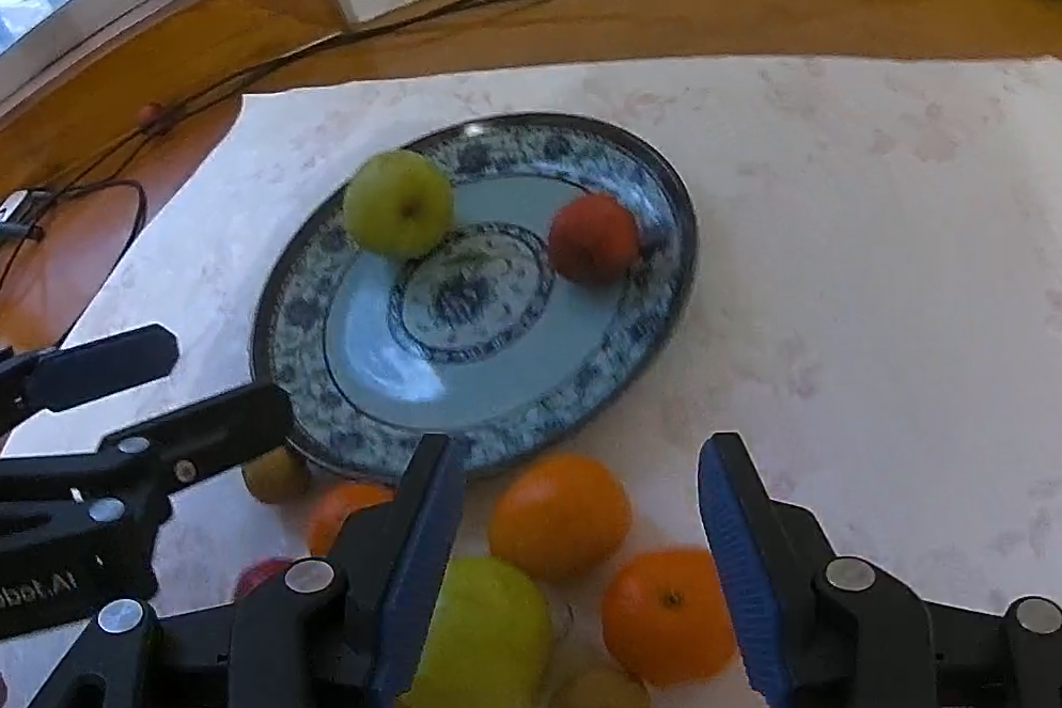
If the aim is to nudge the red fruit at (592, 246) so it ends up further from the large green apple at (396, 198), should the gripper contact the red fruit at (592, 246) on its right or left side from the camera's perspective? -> Left.
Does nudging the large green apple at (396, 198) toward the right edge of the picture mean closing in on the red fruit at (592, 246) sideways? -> Yes.
